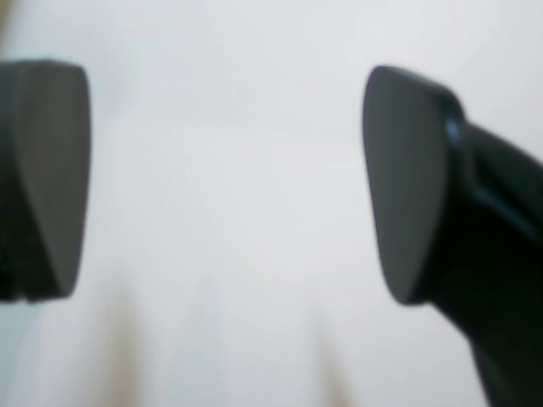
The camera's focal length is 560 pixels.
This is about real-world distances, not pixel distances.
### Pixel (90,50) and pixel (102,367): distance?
0.097 m.

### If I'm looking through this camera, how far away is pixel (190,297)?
0.182 m.

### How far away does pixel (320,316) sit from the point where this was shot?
0.200 m.

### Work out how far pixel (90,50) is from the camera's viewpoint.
0.163 m.

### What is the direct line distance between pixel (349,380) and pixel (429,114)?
0.144 m.

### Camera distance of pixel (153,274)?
0.177 m.

